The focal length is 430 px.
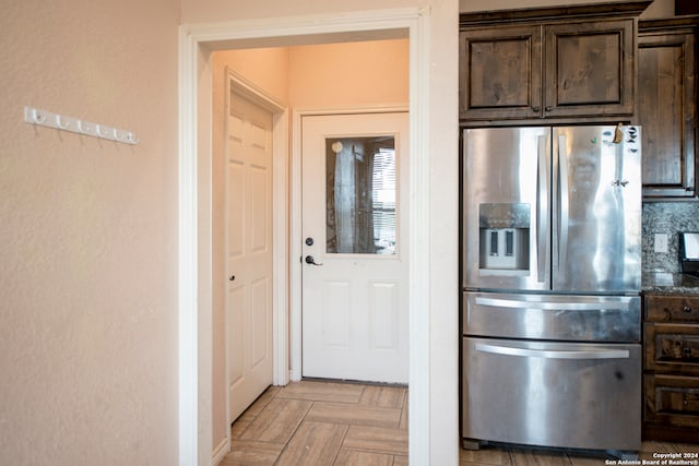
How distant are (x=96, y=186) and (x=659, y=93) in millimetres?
3066

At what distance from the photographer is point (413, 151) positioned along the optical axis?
6.05 feet

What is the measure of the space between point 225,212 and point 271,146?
105 centimetres

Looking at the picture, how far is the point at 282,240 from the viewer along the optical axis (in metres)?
3.23

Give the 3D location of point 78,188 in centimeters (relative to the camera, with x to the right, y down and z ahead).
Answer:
(-90, -15, 143)

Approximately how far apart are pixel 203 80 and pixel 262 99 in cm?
87

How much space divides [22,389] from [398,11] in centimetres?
188

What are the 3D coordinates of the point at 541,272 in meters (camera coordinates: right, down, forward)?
(1.00, 0.20, 2.25)

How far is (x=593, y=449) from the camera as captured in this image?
225 cm

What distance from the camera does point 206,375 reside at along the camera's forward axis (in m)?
2.07

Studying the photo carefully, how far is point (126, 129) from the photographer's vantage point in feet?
5.41

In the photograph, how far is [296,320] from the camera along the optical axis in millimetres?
3355

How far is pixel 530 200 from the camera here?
2.26 meters

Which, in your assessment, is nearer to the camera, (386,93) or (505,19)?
(505,19)

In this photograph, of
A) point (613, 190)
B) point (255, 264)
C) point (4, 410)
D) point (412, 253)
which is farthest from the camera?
point (255, 264)

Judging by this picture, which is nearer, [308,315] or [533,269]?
[533,269]

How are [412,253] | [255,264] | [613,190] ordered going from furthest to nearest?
1. [255,264]
2. [613,190]
3. [412,253]

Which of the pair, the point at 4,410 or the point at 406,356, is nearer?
the point at 4,410

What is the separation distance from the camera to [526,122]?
2338mm

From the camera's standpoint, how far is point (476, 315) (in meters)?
2.31

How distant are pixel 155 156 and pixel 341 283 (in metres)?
1.82

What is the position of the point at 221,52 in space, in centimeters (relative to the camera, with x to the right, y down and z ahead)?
(-68, -96, 230)

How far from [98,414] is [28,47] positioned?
121 centimetres
